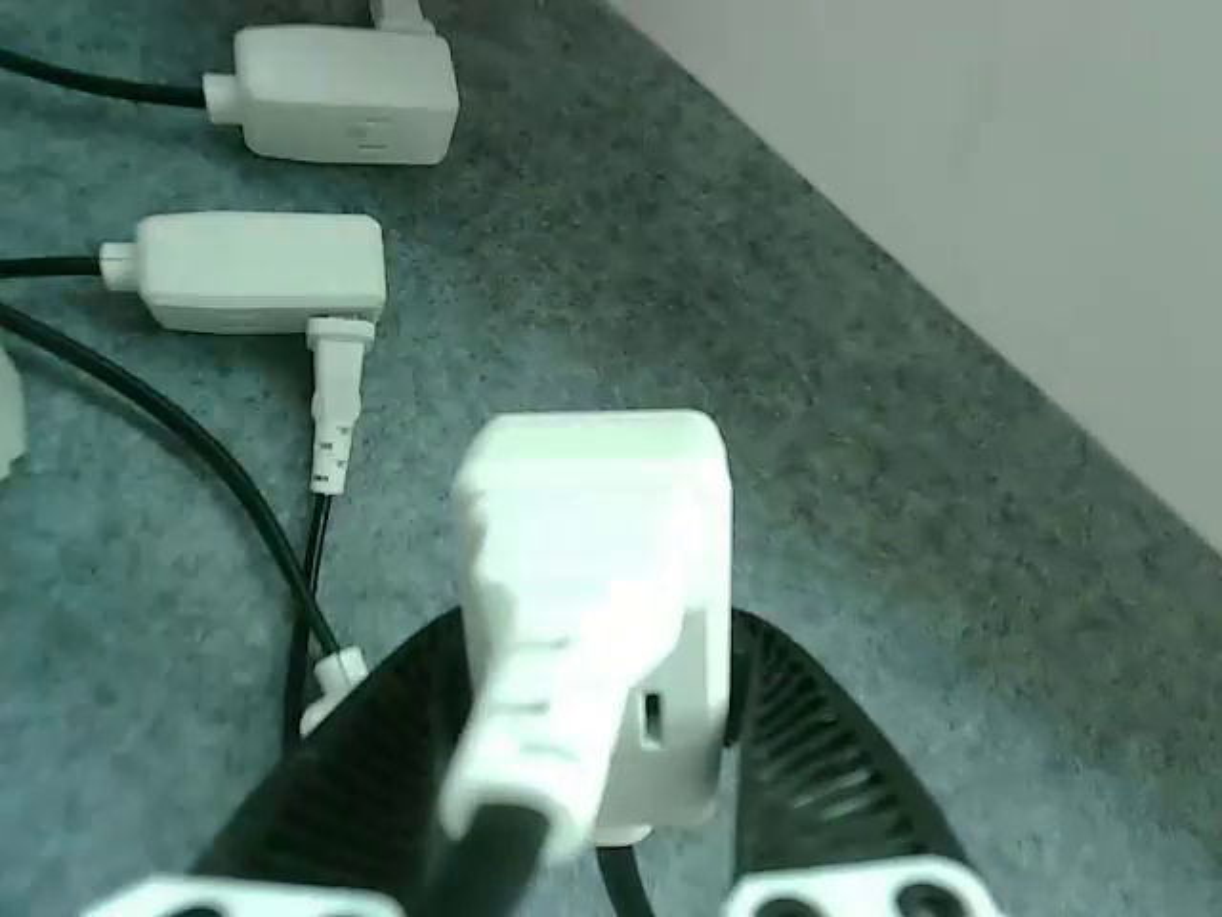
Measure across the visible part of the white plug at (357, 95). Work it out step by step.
Physical size ≈ 5.7 cm
Opposite edges: (204, 89), (456, 99)
Size in the image = √((456 - 204)² + (99 - 89)²) = 252 px
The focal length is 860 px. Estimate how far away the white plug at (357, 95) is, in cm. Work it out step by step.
Distance = focal length × physical size / size in the image = 860 × 5.7 / 252 = 19.5 cm
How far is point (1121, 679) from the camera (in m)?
0.296
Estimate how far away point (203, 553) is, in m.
0.193
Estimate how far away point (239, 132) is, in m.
0.218
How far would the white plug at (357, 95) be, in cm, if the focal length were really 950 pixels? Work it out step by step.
Distance = focal length × physical size / size in the image = 950 × 5.7 / 252 = 21.5 cm
